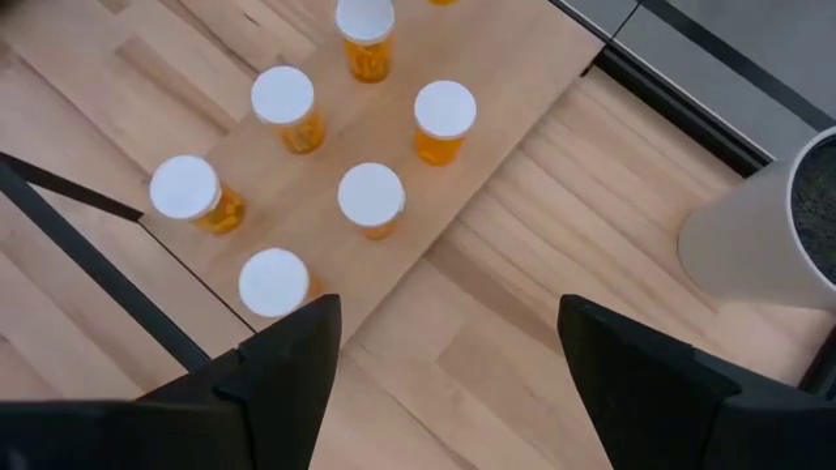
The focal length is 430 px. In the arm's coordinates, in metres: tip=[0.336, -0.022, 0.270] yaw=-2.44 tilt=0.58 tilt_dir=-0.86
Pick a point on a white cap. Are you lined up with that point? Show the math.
White cap: at (446, 102)
Spot straight below the gripper: (429, 326)
Gap right in the image ≈ 0.009 m
Gap up in the image ≈ 0.158 m
Image right, in the arm's axes = (cos(yaw), sin(yaw)) = (cos(-2.44), sin(-2.44)) = (-0.764, -0.645)
Image up, in the arm's axes = (-sin(yaw), cos(yaw)) = (0.645, -0.764)
Move = gap right · image right + gap up · image up = 0.009 · (-0.764, -0.645) + 0.158 · (0.645, -0.764) = (0.095, -0.127) m
Target = tip + move = (0.336, -0.022) + (0.095, -0.127) = (0.431, -0.149) m
Length of the move = √(0.095² + (-0.127)²) = 0.159 m
Lined up (within 0.02 m)? 0.159 ≥ 0.02, so no
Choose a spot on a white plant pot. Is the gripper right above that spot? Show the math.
White plant pot: at (747, 263)
Spot straight below the gripper: (429, 326)
Gap right in the image ≈ 0.240 m
Gap up in the image ≈ 0.046 m
Image right, in the arm's axes = (cos(yaw), sin(yaw)) = (cos(-2.44), sin(-2.44)) = (-0.764, -0.645)
Image up, in the arm's axes = (-sin(yaw), cos(yaw)) = (0.645, -0.764)
Move = gap right · image right + gap up · image up = 0.240 · (-0.764, -0.645) + 0.046 · (0.645, -0.764) = (-0.154, -0.190) m
Target = tip + move = (0.336, -0.022) + (-0.154, -0.190) = (0.182, -0.212) m
Length of the move = √((-0.154)² + (-0.190)²) = 0.245 m
Lined up (within 0.02 m)? 0.245 ≥ 0.02, so no
